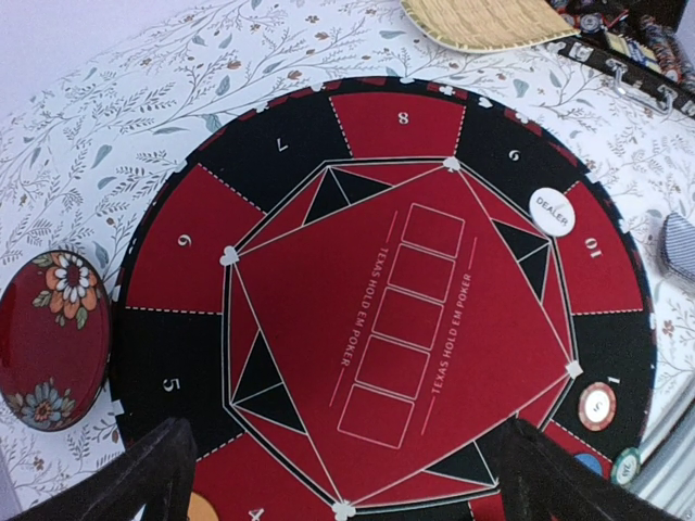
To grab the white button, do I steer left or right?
Should be right.
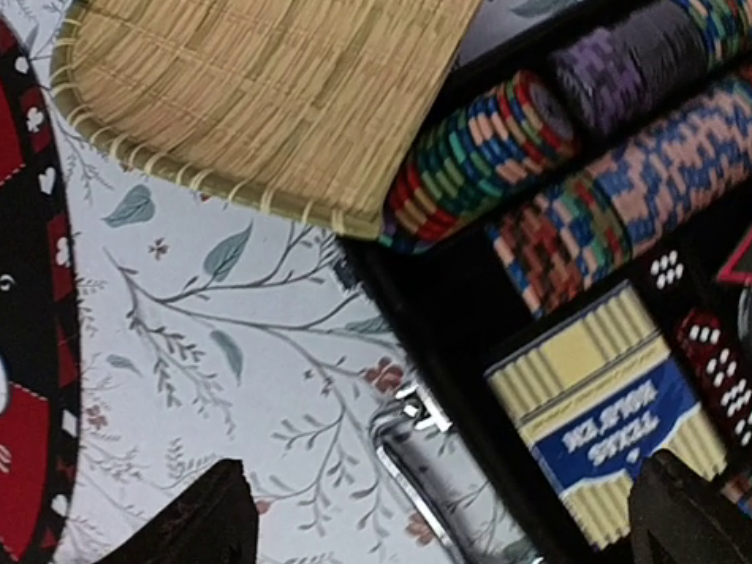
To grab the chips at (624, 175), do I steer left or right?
Should be right.
